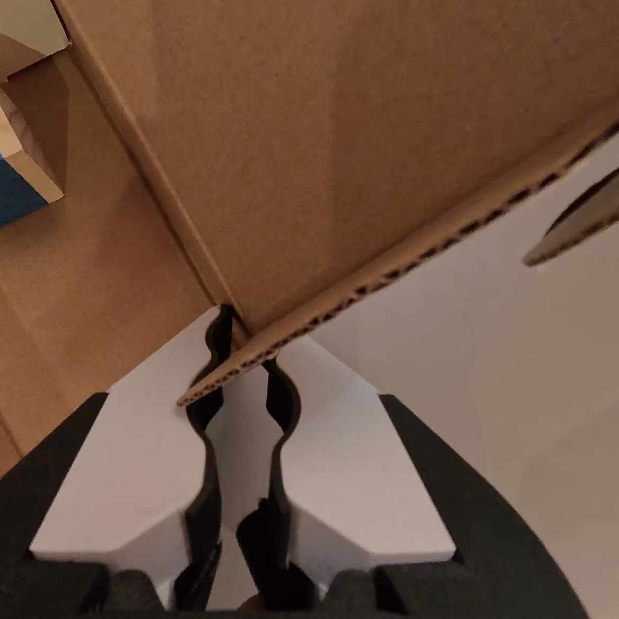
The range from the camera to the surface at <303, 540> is 6.8cm.
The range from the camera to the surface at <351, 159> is 9.4cm.
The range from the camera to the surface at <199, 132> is 11.6cm.
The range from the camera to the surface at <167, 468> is 7.1cm.
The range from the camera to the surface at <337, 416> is 8.8cm.
